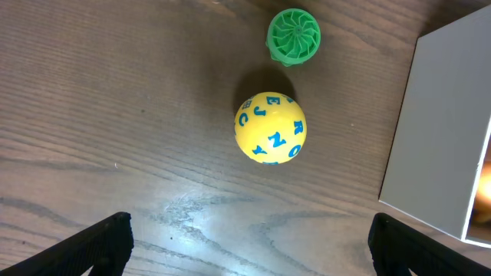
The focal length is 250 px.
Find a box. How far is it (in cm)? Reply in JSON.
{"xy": [432, 177], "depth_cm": 21.1}
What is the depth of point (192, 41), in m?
0.25
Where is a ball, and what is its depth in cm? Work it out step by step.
Pixel: (270, 117)
Opposite edges: (270, 92), (270, 164)
Size in pixels = 164 − 92 = 72 px
Real size ≈ 6.1 cm
Distance = focal length × real size ÷ size in pixels = 250 × 6.1 ÷ 72 = 21.2 cm
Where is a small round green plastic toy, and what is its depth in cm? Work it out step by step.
Pixel: (294, 31)
Opposite edges: (269, 25), (317, 49)
Size in pixels = √((317 − 269)² + (49 − 25)²) = 54 px
Real size ≈ 5.1 cm
Distance = focal length × real size ÷ size in pixels = 250 × 5.1 ÷ 54 = 23.6 cm
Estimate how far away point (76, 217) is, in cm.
25.2
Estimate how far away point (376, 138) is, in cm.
27.3
